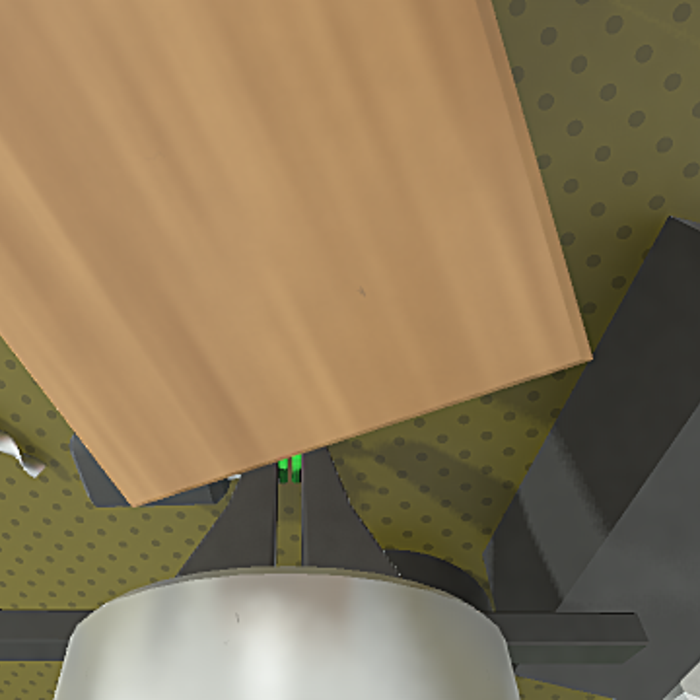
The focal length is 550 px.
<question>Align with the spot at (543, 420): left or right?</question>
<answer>My answer: right.</answer>
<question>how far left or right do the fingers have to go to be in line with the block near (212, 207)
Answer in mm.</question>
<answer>Close to 6 mm left.</answer>
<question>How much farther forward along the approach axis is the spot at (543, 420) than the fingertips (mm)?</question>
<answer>The spot at (543, 420) is 6 mm ahead.</answer>
